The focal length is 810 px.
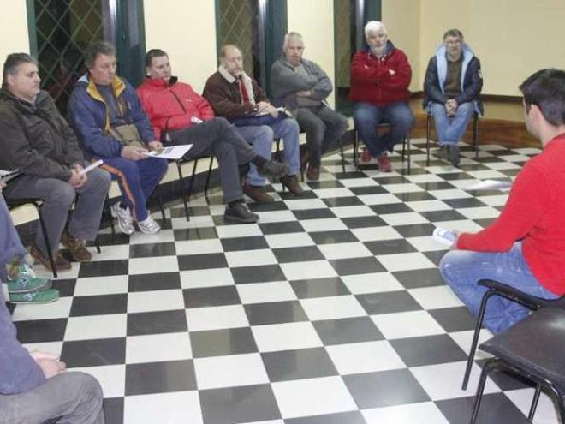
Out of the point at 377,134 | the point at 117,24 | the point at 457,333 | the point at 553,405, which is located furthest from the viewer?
the point at 377,134

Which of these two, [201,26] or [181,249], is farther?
[201,26]

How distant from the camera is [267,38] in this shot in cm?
695

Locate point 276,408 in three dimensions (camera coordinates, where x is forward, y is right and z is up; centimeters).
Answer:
(290, -2, -70)

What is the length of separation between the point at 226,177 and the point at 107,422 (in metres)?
2.81

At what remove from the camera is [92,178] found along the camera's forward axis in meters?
4.61

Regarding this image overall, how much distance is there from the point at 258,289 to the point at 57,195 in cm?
119

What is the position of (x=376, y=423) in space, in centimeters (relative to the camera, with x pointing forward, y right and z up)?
(278, 32, -72)

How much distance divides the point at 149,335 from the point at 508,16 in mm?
5914

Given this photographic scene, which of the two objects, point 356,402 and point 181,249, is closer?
point 356,402

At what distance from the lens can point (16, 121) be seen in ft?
13.9

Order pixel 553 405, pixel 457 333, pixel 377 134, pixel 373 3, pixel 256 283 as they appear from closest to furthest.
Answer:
pixel 553 405 < pixel 457 333 < pixel 256 283 < pixel 377 134 < pixel 373 3

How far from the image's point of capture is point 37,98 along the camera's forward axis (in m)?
4.42

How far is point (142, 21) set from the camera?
554cm

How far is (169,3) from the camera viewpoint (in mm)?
5755

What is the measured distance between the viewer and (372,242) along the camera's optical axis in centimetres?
483

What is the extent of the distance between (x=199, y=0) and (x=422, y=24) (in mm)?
3492

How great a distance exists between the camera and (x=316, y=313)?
377 cm

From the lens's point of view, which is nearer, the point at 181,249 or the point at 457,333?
the point at 457,333

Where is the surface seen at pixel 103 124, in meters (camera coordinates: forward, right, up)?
(5.00, -1.11, 0.54)

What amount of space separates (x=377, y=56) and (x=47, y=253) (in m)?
3.65

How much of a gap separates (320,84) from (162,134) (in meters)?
1.69

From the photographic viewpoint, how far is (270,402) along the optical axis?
2.95 m
